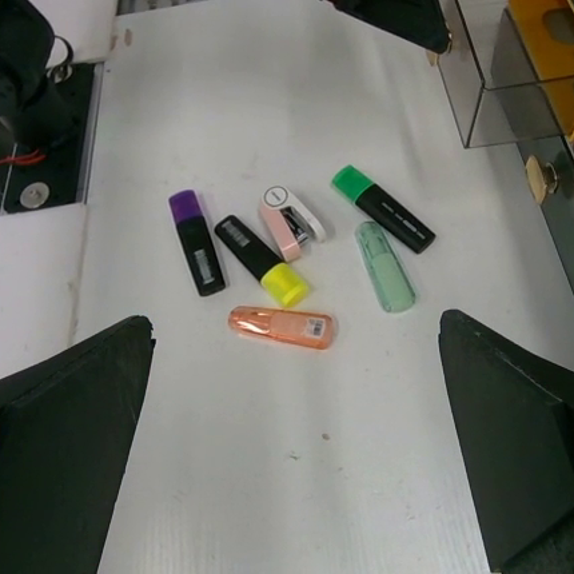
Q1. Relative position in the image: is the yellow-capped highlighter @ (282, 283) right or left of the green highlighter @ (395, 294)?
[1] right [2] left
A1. 2

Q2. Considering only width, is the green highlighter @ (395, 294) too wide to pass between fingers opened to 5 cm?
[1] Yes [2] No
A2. 2

